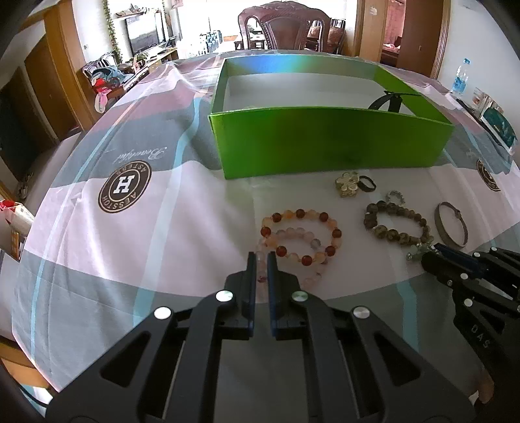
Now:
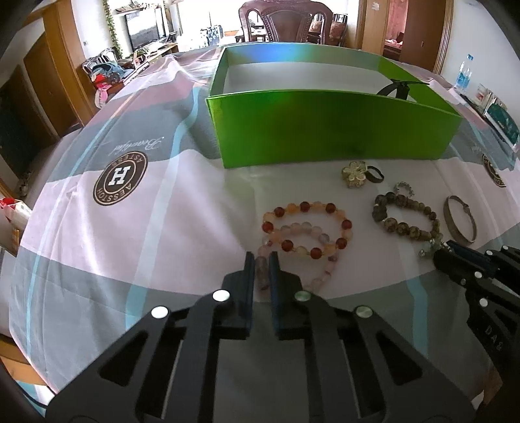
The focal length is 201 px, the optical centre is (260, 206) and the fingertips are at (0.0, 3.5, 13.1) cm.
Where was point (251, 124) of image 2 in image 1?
[250, 139]
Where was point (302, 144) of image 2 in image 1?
[298, 157]
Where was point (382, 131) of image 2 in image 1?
[375, 142]
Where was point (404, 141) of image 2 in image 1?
[397, 150]
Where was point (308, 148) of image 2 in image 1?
[304, 160]
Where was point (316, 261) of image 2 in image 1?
[307, 267]
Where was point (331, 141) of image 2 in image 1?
[327, 152]
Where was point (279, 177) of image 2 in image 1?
[277, 187]
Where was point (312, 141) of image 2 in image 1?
[308, 153]
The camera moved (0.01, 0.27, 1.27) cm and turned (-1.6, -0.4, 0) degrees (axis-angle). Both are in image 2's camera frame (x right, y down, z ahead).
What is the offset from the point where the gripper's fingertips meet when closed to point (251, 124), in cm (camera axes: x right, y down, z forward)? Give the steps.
Match in image 1: (250, 139)
Lens distortion: small
Without the rotation = (250, 139) rotated by (1.6, 0.4, 0) degrees = (251, 133)
Shift in y = 133 − 124 = 9 px, too small to triangulate
Depth ≈ 14.1 cm
Right of the camera ≈ -0.7 cm
Down from the camera ≈ -6.1 cm
Offset = (right, down, depth) − fingertips = (-0.7, -6.1, 14.1) − (0.0, 3.5, 13.1) = (-0.7, -9.6, 1.0) cm
Between the fingers? no
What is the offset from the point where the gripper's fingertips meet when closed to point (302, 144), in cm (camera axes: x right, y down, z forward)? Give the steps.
Match in image 1: (298, 157)
Lens distortion: small
Without the rotation = (298, 157) rotated by (1.6, 0.4, 0) degrees = (300, 151)
Shift in y = 151 − 144 = 7 px, too small to triangulate
Depth ≈ 16.2 cm
Right of the camera ≈ 3.6 cm
Down from the camera ≈ -5.2 cm
Offset = (right, down, depth) − fingertips = (3.6, -5.2, 16.2) − (0.0, 3.5, 13.1) = (3.6, -8.7, 3.1) cm
Between the fingers? no
